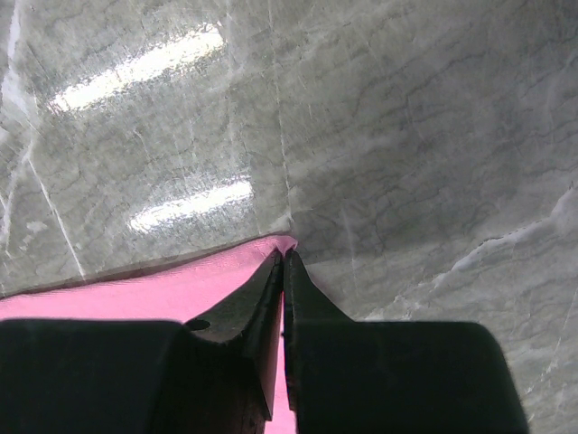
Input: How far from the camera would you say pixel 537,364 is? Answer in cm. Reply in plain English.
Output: Roughly 17.7 centimetres from the viewpoint.
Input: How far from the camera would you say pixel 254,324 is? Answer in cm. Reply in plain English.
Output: Roughly 7.8 centimetres from the viewpoint.
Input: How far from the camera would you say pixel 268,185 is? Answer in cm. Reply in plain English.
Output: Roughly 13.6 centimetres from the viewpoint.
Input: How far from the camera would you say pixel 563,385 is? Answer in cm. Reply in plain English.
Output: Roughly 18.4 centimetres from the viewpoint.
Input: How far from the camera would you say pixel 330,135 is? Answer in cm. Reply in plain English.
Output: Roughly 12.5 centimetres from the viewpoint.
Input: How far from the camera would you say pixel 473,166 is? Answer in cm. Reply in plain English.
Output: Roughly 12.8 centimetres from the viewpoint.
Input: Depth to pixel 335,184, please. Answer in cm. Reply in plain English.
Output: About 13.5 centimetres.
